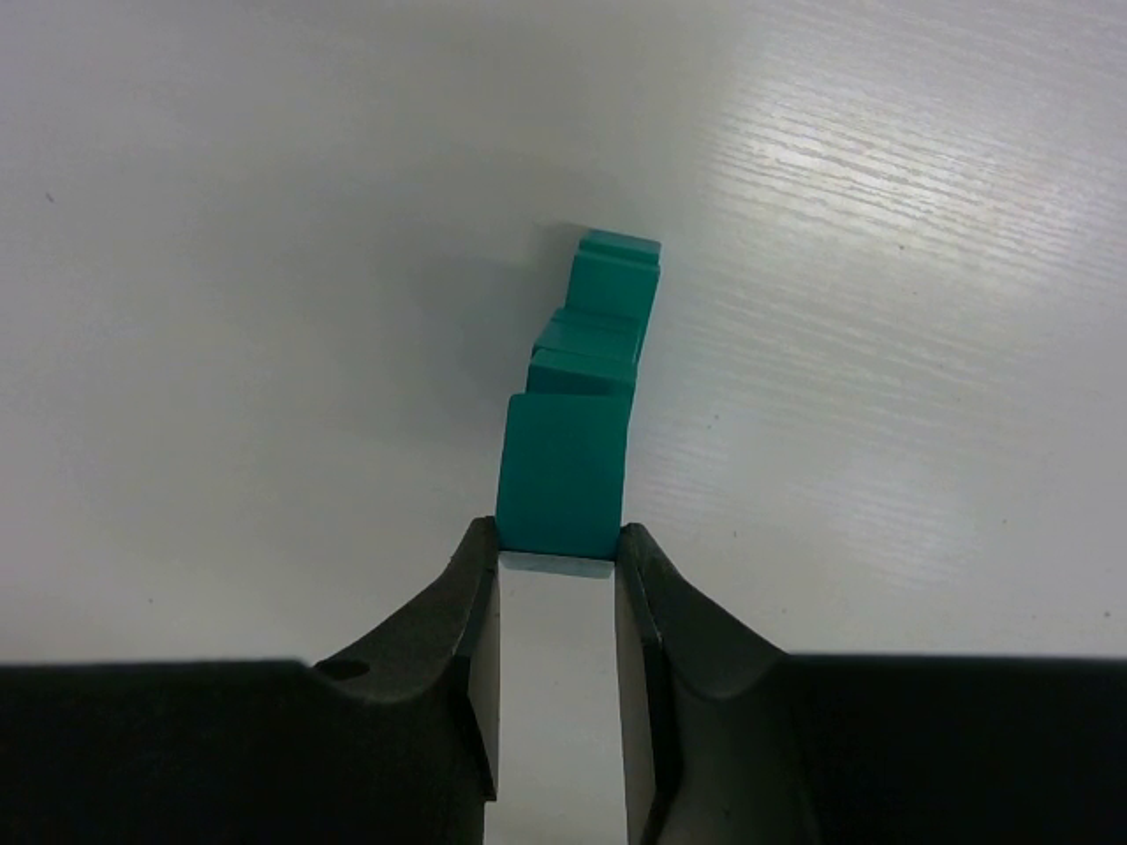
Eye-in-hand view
Edge to edge, the block at 566,440 spans 26 mm.
The block at 566,440 appears at a camera distance of 146 mm.
